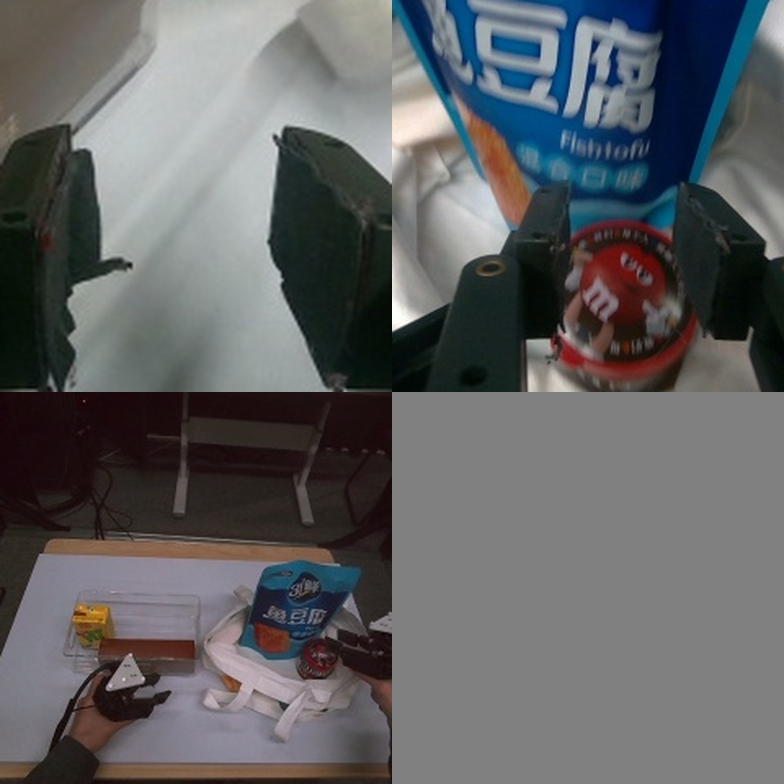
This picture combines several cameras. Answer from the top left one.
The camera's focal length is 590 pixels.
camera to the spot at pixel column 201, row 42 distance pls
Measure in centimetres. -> approx. 18.3 cm
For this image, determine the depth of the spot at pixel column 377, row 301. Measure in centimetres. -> approx. 7.6 cm
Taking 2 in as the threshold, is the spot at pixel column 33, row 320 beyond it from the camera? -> yes
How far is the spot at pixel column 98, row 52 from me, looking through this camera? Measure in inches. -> approx. 5.7 in
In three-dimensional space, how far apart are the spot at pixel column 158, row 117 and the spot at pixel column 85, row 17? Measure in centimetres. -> approx. 4.1 cm
